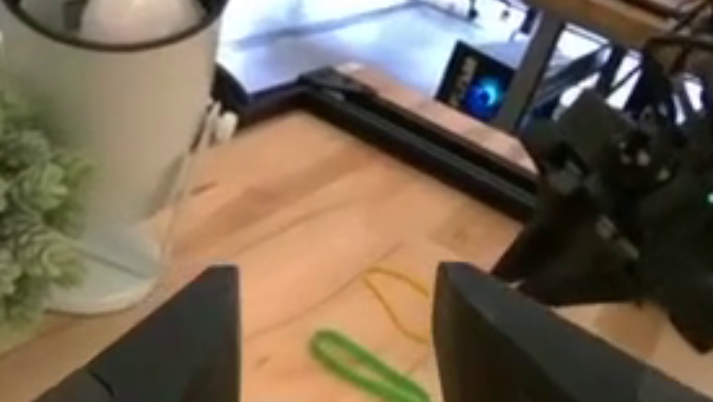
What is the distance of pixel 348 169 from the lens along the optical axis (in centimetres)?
71.4

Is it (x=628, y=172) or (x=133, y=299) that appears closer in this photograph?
(x=133, y=299)

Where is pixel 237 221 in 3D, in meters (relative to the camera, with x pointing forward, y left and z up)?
(0.576, 0.083, -0.014)

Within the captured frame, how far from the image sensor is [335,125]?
783mm

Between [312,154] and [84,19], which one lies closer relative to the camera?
[84,19]

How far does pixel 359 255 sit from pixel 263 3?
10.457 ft

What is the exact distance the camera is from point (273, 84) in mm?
763

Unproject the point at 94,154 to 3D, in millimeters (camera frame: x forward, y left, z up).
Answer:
(391, 126, 22)

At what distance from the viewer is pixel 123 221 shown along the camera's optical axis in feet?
1.435

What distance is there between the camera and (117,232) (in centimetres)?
44.5

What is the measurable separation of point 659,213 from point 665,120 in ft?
0.177

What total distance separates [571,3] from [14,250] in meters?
1.703

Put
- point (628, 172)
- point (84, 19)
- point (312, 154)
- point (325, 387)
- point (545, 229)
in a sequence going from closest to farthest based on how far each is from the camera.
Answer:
point (84, 19) < point (325, 387) < point (628, 172) < point (545, 229) < point (312, 154)

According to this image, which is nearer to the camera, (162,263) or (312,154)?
(162,263)

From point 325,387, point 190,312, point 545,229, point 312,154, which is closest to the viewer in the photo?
point 190,312

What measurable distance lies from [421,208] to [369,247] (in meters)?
0.100

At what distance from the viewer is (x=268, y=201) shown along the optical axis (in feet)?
2.025

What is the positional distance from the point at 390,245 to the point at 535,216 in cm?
11.0

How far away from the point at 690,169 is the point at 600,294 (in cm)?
9.1

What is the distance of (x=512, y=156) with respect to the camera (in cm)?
81.3

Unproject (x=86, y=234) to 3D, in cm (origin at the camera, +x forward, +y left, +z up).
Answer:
(44.7, 14.7, -1.8)

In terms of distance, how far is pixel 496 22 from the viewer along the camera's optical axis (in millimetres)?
4226

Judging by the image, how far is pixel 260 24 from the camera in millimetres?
3382
